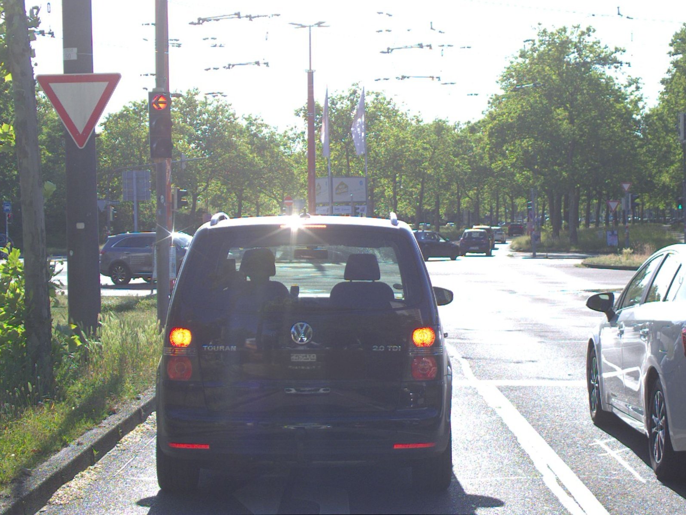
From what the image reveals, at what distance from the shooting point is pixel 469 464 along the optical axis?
9842mm

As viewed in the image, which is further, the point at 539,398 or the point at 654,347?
the point at 539,398

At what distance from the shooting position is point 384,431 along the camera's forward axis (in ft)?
26.2

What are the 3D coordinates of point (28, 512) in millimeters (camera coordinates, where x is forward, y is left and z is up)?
(7565, 1617, -1299)

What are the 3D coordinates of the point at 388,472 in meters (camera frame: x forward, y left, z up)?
(8.37, -0.26, -1.22)

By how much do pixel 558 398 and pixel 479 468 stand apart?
4326mm

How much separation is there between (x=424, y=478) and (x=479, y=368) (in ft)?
26.4

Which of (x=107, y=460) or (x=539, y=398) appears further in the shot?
(x=539, y=398)

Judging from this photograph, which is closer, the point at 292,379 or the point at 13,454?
the point at 292,379

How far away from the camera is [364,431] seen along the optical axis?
798 centimetres

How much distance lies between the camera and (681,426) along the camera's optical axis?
8.60 m

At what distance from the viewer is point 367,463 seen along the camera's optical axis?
7.96m

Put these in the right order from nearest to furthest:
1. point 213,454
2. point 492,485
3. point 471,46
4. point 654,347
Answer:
point 213,454 → point 492,485 → point 654,347 → point 471,46

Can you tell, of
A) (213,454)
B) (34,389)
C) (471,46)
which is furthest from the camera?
(471,46)

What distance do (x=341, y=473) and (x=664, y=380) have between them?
214 centimetres

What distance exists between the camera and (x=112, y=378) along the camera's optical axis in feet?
43.0

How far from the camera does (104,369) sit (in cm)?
1364

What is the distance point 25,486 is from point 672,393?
3.79 m

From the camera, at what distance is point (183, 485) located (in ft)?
27.4

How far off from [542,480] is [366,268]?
6.63 feet

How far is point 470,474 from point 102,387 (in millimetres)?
4390

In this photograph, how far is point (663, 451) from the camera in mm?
9305

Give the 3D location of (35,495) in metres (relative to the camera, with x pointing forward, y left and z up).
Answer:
(7.88, 1.65, -1.26)
